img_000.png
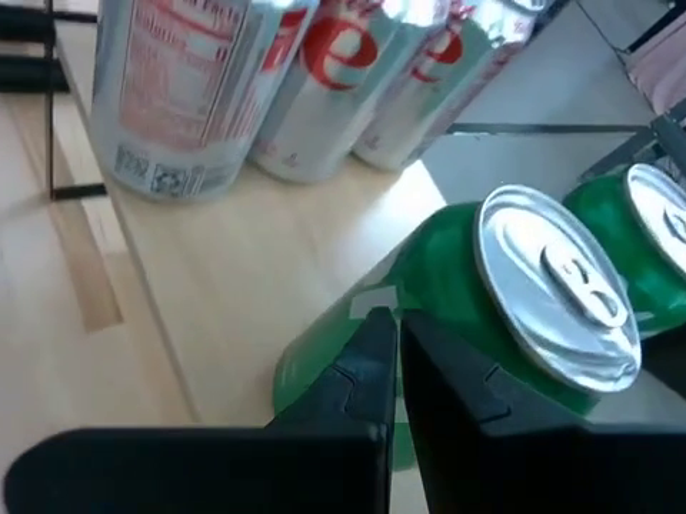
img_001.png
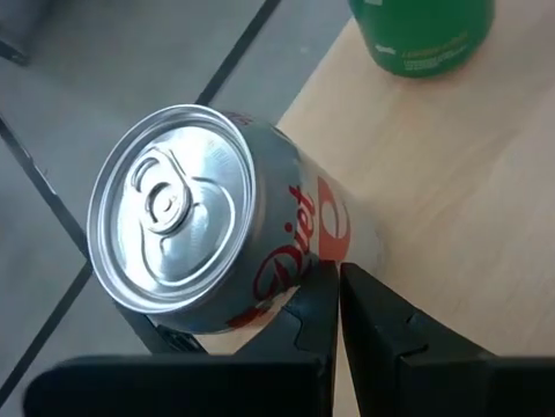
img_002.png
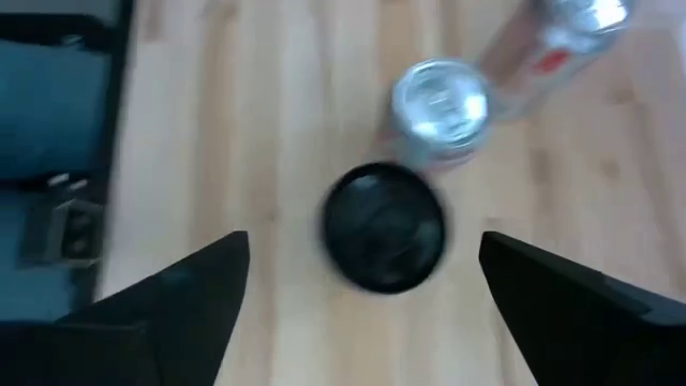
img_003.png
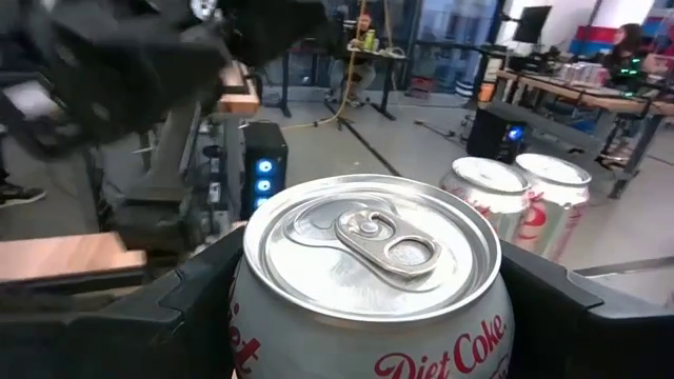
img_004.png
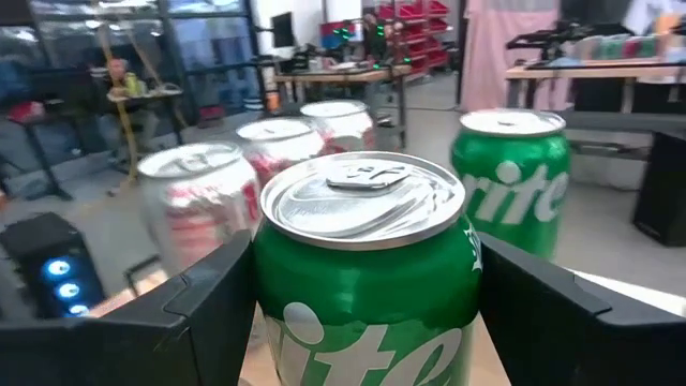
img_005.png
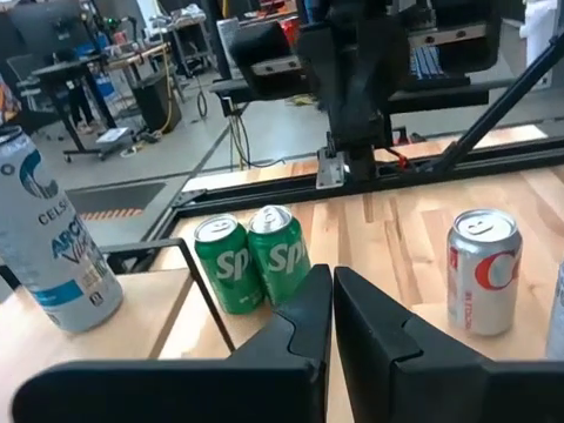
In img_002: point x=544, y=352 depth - 79 mm
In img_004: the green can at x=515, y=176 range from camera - 181 mm
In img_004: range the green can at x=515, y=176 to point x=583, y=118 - 2608 mm
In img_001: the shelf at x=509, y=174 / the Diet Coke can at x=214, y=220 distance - 145 mm
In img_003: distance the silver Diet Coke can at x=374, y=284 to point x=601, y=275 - 2457 mm
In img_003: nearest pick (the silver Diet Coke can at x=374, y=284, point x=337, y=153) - the silver Diet Coke can at x=374, y=284
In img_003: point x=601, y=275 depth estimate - 1932 mm
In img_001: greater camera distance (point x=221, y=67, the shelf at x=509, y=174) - point x=221, y=67
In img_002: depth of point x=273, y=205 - 294 mm
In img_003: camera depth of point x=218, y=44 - 136 mm
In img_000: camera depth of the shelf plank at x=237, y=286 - 210 mm
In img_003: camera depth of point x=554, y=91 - 2714 mm
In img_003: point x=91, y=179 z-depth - 1303 mm
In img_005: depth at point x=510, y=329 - 381 mm
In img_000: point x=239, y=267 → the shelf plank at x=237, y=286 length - 10 mm
